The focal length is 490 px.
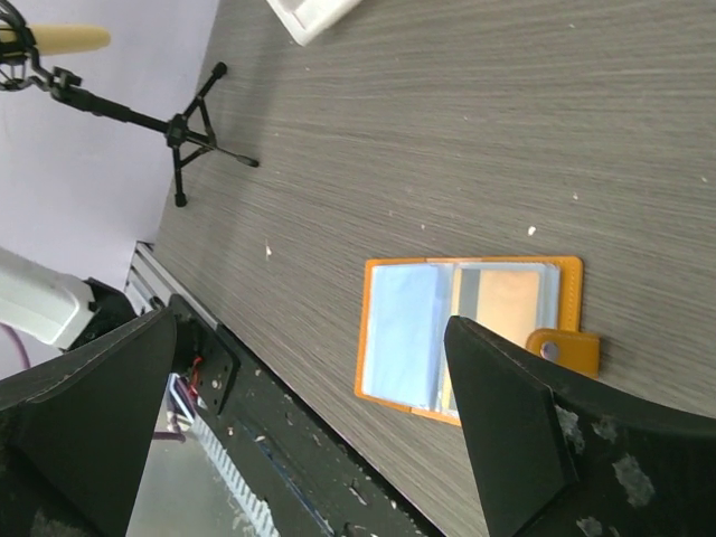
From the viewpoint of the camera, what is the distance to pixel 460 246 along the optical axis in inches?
12.72

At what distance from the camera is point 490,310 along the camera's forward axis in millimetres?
288

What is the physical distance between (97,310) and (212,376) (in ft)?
0.453

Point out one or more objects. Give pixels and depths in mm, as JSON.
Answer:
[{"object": "tan card", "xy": [509, 311], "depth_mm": 280}]

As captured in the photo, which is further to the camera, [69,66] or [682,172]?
[69,66]

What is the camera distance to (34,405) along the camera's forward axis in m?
0.074

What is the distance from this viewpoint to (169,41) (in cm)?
70.5

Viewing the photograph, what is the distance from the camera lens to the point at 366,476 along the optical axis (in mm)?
351

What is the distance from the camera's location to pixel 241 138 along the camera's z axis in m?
0.571

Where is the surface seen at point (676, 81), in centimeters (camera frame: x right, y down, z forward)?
(15.4, -9.1, 24.7)

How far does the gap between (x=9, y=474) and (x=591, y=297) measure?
259 millimetres

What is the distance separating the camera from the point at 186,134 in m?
0.567

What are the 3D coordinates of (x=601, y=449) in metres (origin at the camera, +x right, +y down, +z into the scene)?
(0.035, 0.026, 0.072)

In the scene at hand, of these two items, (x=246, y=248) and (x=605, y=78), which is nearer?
(x=605, y=78)

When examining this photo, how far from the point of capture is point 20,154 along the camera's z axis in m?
0.635

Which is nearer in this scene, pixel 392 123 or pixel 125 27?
pixel 392 123

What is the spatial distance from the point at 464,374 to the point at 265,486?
359 millimetres

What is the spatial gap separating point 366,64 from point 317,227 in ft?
0.482
